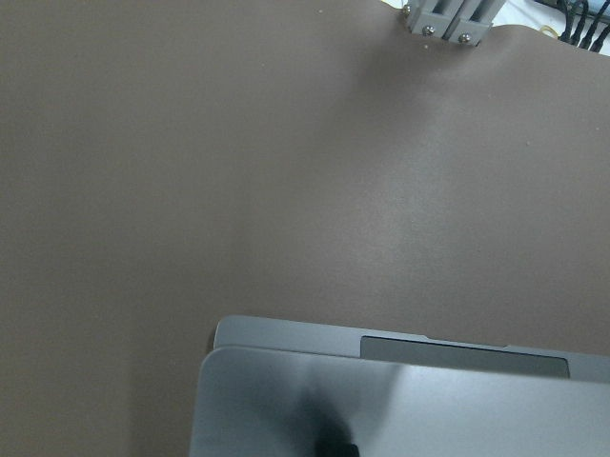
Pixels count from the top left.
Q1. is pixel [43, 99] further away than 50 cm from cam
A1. No.

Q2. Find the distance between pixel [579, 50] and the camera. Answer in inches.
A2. 16 in.

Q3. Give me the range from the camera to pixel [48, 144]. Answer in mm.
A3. 283 mm.

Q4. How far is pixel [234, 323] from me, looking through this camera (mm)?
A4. 255 mm.

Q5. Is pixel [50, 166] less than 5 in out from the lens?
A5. No.

